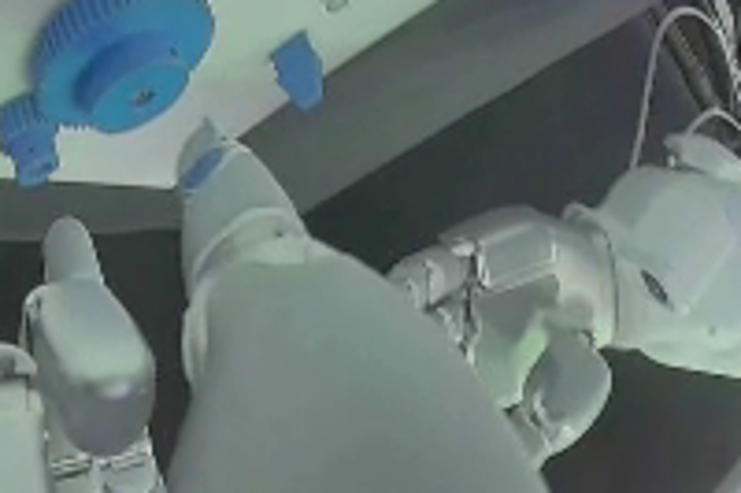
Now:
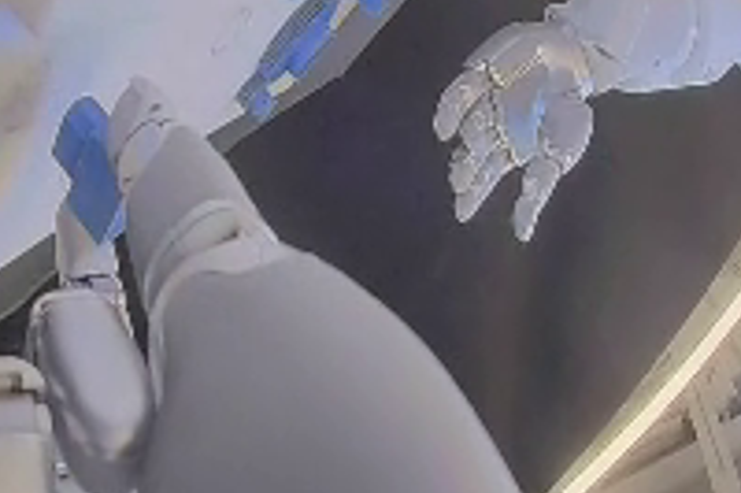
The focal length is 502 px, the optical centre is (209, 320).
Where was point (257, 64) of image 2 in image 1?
[28, 73]
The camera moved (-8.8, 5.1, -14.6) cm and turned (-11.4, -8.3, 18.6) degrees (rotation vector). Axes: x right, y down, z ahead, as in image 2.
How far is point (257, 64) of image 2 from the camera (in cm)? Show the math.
Match in image 1: (28, 73)
Lens distortion: too large to triangulate
Estimated depth ~ 28.7 cm
